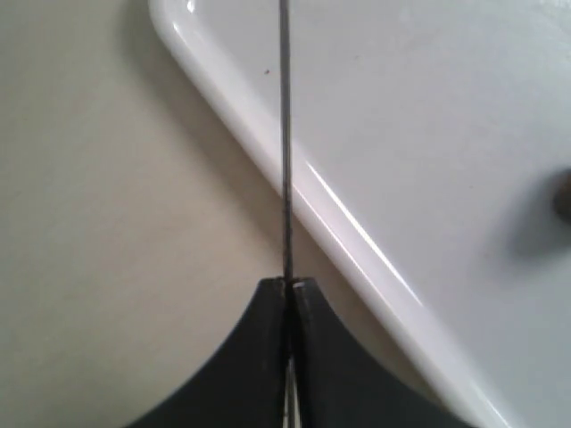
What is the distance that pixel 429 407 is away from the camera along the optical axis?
0.063 m

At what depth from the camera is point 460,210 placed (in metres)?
0.170

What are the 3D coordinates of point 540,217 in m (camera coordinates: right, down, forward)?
(0.098, 0.009, 0.170)

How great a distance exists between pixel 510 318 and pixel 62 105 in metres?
0.191

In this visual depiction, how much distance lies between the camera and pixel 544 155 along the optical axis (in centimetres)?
17.3

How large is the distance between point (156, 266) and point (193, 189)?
32mm

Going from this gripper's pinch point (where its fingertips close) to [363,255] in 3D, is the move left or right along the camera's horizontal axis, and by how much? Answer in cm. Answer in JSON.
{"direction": "right", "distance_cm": 2.8}

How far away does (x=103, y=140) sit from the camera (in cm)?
17.4

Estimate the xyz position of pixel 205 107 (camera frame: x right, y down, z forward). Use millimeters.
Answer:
(-31, -35, 176)

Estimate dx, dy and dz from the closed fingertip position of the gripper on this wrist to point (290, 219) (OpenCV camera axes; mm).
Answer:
(1, -22, 48)

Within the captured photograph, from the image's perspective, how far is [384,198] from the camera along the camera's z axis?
0.170m

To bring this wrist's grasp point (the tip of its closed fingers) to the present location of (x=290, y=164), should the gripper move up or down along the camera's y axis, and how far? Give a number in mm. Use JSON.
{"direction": "up", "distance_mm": 43}

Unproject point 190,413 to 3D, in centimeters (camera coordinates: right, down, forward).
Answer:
(-1.3, 3.0, 6.1)

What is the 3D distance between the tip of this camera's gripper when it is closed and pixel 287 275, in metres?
0.044

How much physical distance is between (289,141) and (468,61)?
8.0 cm

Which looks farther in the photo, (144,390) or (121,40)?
(121,40)

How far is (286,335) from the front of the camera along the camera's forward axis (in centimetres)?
10.1

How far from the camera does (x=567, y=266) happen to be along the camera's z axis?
0.167m

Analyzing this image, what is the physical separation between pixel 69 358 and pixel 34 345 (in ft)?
0.045

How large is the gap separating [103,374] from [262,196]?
0.285 feet

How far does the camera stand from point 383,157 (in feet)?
0.566

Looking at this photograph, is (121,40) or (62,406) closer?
(62,406)

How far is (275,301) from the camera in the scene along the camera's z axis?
3.94 inches

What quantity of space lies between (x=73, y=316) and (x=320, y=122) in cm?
11.8
